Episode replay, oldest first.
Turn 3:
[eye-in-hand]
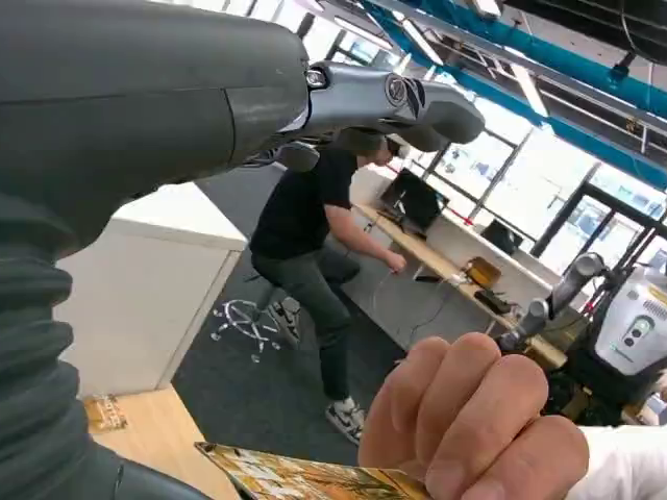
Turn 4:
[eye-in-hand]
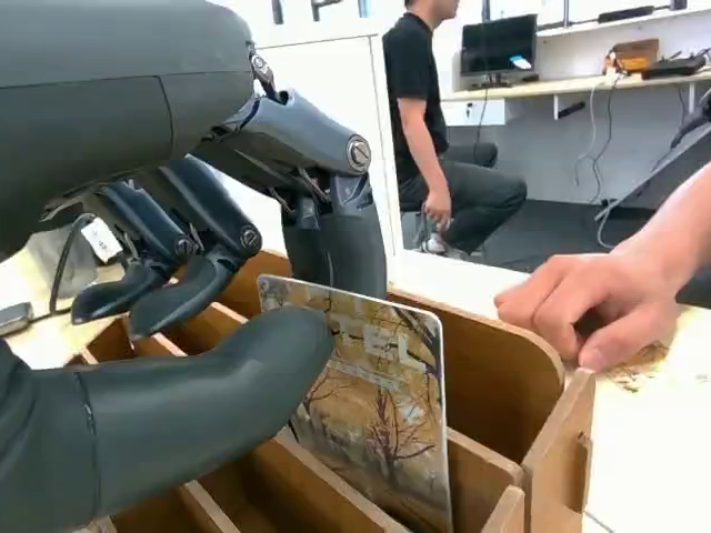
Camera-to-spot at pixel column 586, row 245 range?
2.27m
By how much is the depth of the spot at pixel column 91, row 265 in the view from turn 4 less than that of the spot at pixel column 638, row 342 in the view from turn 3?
0.90m
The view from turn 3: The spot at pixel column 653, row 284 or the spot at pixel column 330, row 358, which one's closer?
the spot at pixel column 653, row 284
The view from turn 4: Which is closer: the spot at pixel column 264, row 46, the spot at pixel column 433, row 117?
the spot at pixel column 264, row 46
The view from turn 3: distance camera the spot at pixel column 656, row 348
1.45m
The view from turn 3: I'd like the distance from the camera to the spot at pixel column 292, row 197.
1.85m
